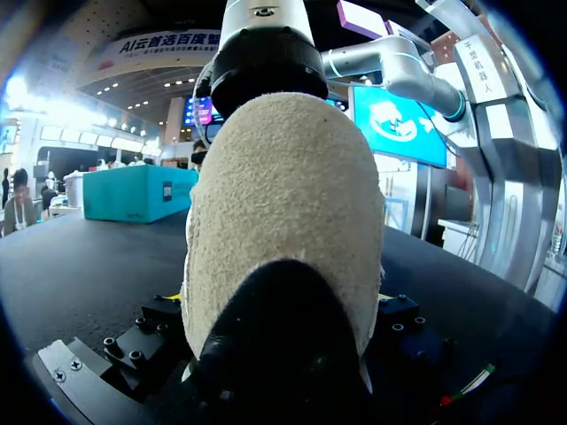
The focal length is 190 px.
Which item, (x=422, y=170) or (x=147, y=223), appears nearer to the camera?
(x=147, y=223)

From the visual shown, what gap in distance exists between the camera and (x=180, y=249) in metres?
0.249

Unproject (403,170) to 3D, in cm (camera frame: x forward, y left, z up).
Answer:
(270.0, -211.0, 80.6)

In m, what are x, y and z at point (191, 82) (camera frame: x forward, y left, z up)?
(5.359, 3.565, 5.294)

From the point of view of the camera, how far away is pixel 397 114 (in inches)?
50.83

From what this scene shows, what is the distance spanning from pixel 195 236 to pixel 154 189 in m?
0.425

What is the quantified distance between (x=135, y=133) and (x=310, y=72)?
8.301 m

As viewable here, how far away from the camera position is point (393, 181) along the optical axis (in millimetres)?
3143

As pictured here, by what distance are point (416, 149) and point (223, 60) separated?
1851mm

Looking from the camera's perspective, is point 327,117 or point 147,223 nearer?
point 327,117

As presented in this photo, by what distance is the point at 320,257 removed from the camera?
5.8 cm

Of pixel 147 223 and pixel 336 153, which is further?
pixel 147 223

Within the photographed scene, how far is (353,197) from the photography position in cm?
6.6

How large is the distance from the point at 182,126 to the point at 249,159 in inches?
314.66

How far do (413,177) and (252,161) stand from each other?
2.238 meters

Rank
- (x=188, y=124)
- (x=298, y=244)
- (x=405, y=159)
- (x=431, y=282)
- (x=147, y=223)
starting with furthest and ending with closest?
(x=188, y=124)
(x=405, y=159)
(x=147, y=223)
(x=431, y=282)
(x=298, y=244)

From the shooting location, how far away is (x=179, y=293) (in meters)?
0.140

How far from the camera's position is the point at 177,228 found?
13.75 inches

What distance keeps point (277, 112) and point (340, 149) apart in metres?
0.029

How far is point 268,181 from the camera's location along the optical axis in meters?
0.062

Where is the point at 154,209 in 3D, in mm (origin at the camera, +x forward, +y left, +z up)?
(386, 314, 18)

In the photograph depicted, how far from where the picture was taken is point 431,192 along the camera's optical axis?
1.471m

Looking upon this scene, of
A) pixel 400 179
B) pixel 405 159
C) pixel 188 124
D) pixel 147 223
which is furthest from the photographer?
pixel 188 124
